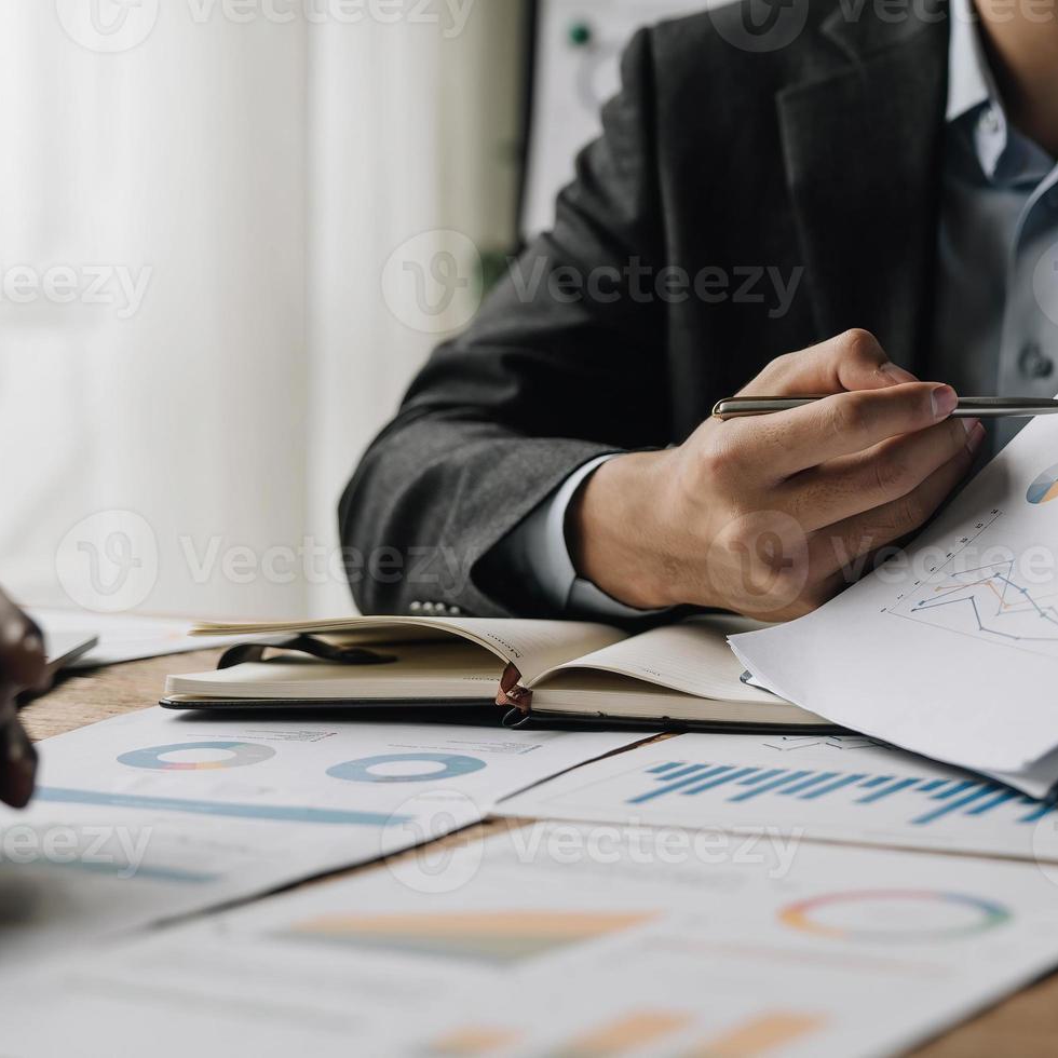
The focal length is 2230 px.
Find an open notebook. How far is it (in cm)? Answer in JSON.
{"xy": [490, 653], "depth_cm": 89.1}
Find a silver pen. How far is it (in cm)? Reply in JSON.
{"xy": [958, 410], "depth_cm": 81.7}
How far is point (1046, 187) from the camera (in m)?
1.251
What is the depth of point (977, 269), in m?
1.300
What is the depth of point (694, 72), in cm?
133.3
